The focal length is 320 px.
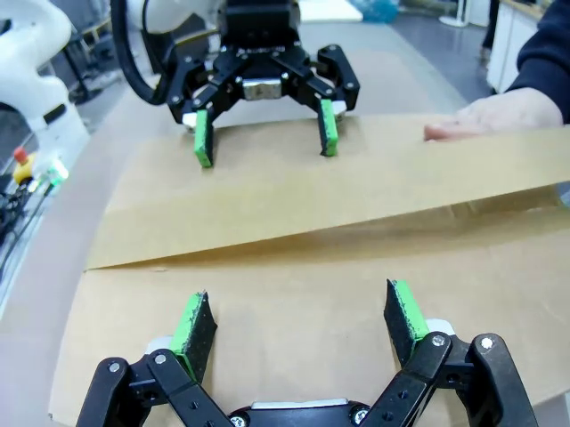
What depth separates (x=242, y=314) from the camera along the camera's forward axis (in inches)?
5.82

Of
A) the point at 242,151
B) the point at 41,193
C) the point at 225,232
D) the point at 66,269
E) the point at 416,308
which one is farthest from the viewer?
the point at 41,193

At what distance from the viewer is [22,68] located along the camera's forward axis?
15.47 inches

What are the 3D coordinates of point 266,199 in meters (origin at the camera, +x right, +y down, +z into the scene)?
(-0.011, -0.012, 0.197)

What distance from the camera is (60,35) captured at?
1.629 ft

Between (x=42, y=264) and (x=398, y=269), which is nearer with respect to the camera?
(x=398, y=269)

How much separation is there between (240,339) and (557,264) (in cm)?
18.0

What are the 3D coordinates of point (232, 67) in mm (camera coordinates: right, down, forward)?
(-42, -122, 236)

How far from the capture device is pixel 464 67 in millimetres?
2432

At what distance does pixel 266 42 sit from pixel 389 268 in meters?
0.206

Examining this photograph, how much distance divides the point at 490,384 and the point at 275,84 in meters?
0.239

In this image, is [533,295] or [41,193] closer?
[533,295]

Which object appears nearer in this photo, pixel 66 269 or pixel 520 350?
pixel 520 350

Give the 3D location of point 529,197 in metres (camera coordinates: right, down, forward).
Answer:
(0.181, -0.016, 0.192)

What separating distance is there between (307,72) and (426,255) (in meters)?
0.162

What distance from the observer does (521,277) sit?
0.458 ft

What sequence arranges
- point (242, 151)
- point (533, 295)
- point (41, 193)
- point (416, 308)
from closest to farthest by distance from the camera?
point (416, 308), point (533, 295), point (242, 151), point (41, 193)

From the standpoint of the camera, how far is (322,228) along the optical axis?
0.177 metres

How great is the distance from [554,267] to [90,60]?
4042 millimetres

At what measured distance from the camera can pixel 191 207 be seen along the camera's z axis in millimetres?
204

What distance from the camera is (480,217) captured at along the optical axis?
0.616ft

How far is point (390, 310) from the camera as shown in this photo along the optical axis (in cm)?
12.7

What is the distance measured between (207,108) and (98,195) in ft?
0.872
